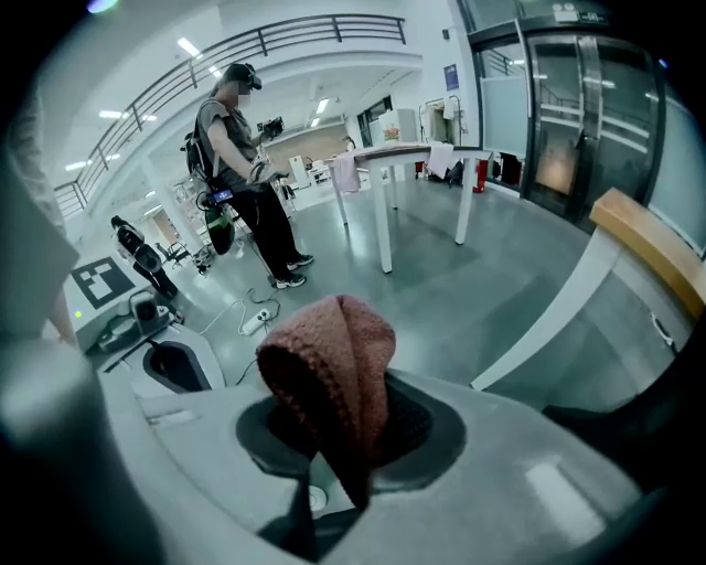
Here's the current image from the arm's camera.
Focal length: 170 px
Q: Would you say the surface at (x=279, y=146) sits under 300 cm away from the camera? True or false?
A: False.
Q: If I drew a straight line from the surface at (x=237, y=339) to the surface at (x=242, y=371), how long would it be in cm? Roughly is fine.
A: That's roughly 27 cm.
Q: How far from the camera would you say the surface at (x=442, y=283) is in cm? Roughly is fine.
A: Approximately 97 cm.
Q: The surface at (x=442, y=283) is how far from the surface at (x=286, y=155) in cm? Roughly is fine.
A: My estimate is 650 cm.
Q: Next: the surface at (x=242, y=371) or the surface at (x=237, y=339), which is closer to the camera?
A: The nearer one is the surface at (x=242, y=371).
Q: Which sits closer to the camera, the surface at (x=286, y=155) or the surface at (x=464, y=259), in this frame?
A: The surface at (x=464, y=259) is in front.
Q: How far away does the surface at (x=248, y=317) sit from the point where this was shot in cm? Roughly is fine.
A: Around 114 cm.
